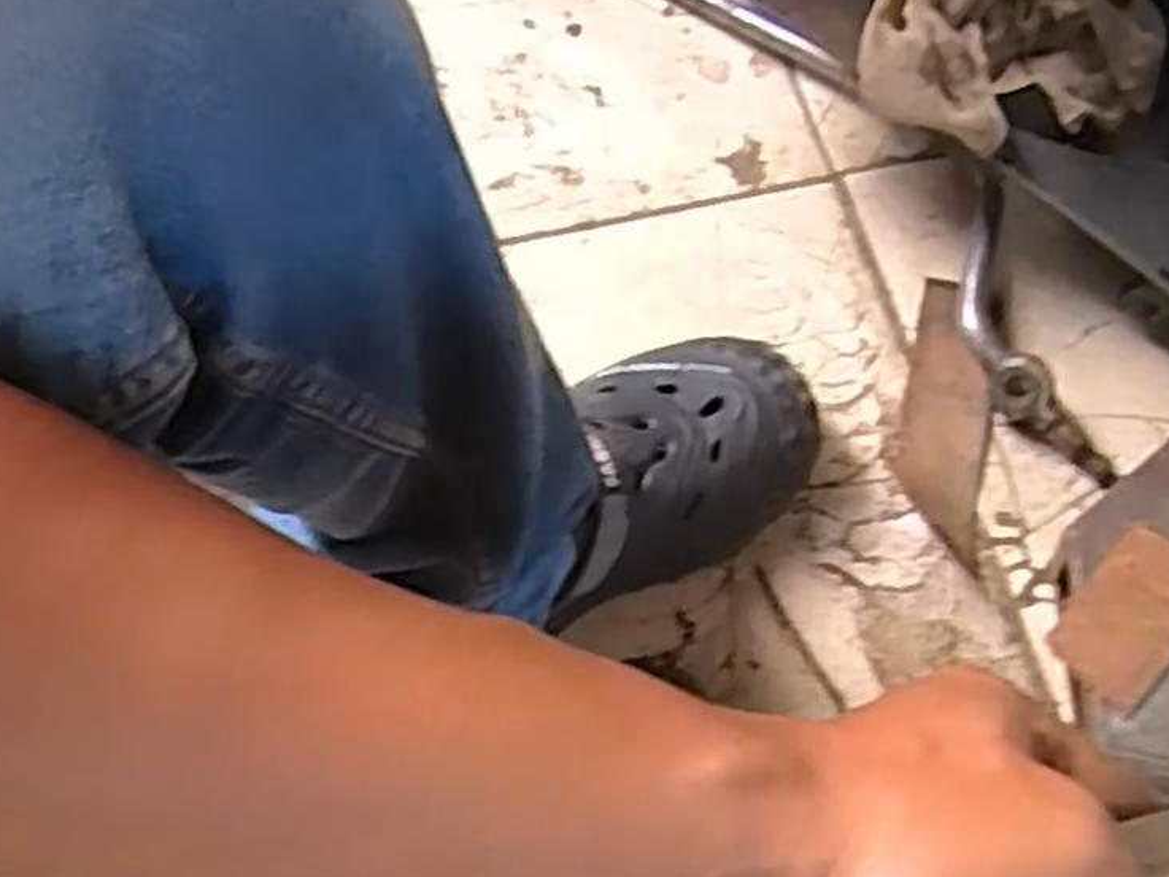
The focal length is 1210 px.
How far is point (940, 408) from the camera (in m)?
0.673
